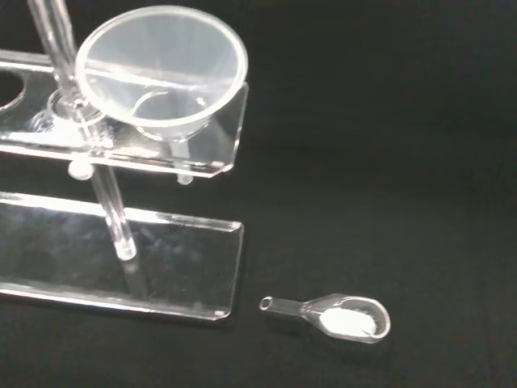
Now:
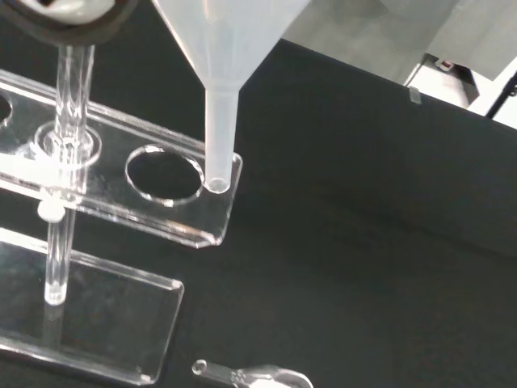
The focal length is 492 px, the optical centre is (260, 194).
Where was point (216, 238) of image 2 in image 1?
[226, 165]
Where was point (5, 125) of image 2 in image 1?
[21, 99]
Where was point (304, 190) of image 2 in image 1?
[358, 110]
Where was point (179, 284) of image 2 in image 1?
[239, 224]
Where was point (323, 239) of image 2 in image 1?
[383, 156]
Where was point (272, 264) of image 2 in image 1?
[331, 191]
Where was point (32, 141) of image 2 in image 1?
[46, 108]
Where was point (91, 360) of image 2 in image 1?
[168, 304]
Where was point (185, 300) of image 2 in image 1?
[247, 239]
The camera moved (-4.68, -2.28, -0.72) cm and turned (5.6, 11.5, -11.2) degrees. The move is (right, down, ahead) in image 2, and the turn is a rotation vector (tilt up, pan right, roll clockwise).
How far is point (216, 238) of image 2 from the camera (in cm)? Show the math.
Same point in image 1: (226, 165)
Lens distortion: small
Without the rotation = (226, 165) rotated by (-5.6, -11.5, 11.2) degrees = (127, 197)
Shift in x = 127 - 216 = -89 px
Pixels from centre = 127 - 260 = -133 px
Depth = (focal length * move right - pixels from centre * move ahead) / shift = (492 * (-4.68) - (-133) * (-0.72)) / (-89) = (-2302.56 - 95.76) / (-89) = -2398.32 / (-89) = 26.9 cm
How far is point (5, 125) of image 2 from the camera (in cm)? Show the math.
Same point in image 1: (21, 99)
Lens distortion: small
Without the rotation = (21, 99) rotated by (-5.6, -11.5, 11.2) degrees = (-87, 80)
Shift in x = -87 - 5 = -92 px
Pixels from centre = -87 - 260 = -347 px
Depth = (focal length * move right - pixels from centre * move ahead) / shift = (492 * (-4.68) - (-347) * (-0.72)) / (-92) = (-2302.56 - 249.84) / (-92) = -2552.4 / (-92) = 27.7 cm
